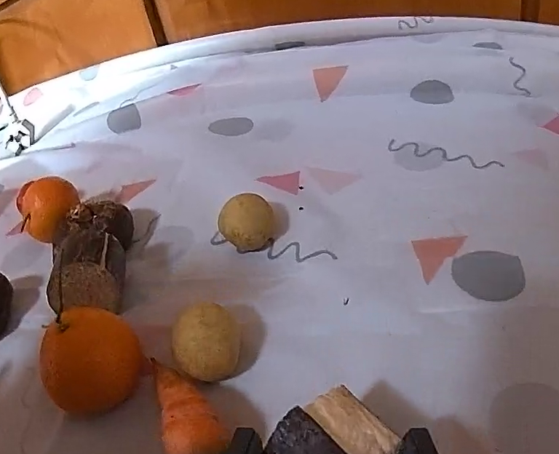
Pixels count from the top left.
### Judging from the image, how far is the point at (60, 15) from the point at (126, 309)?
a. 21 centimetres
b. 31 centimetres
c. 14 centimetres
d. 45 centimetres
d.

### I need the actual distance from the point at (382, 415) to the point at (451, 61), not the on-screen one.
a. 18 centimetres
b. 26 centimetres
b.

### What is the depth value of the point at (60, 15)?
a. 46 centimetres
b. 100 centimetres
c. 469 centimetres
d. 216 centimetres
a.

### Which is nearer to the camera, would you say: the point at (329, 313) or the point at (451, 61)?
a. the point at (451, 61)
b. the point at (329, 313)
b.

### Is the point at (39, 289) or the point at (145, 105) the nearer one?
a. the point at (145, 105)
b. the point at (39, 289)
b.

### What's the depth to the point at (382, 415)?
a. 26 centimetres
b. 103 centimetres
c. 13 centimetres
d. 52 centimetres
c.

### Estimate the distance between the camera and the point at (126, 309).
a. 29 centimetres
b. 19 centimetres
b.

